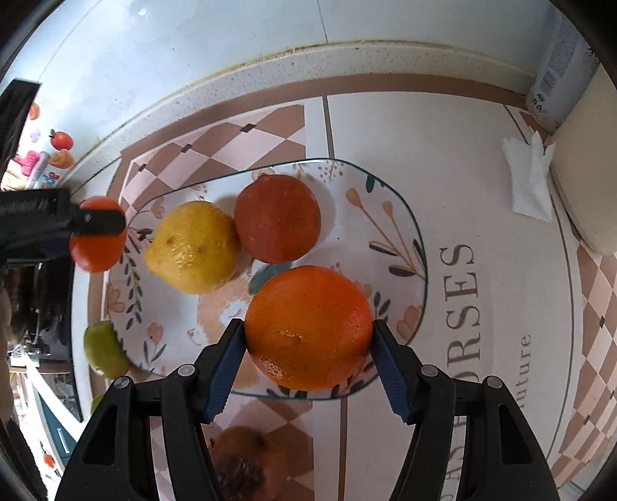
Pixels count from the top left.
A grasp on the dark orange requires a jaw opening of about 2 inches.
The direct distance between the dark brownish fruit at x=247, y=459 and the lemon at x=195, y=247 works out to 5 inches.
